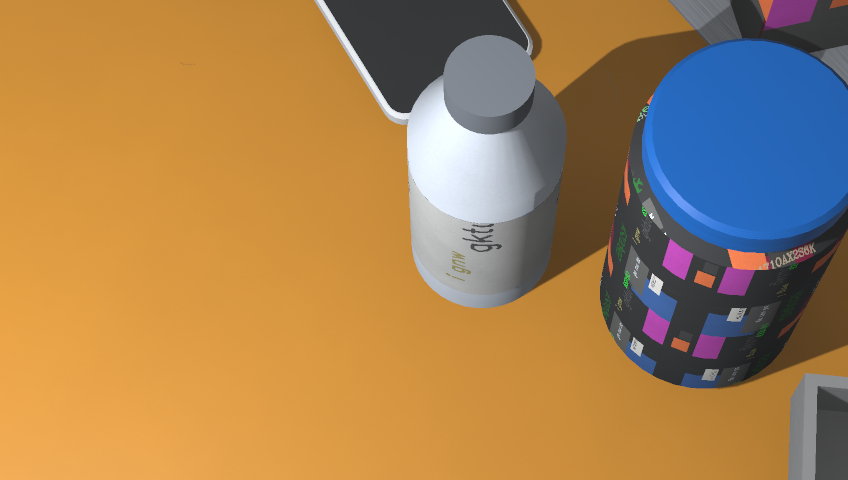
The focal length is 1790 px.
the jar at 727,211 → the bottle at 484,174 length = 8.9 centimetres
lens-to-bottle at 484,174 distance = 60.3 centimetres
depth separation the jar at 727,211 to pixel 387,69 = 18.0 centimetres
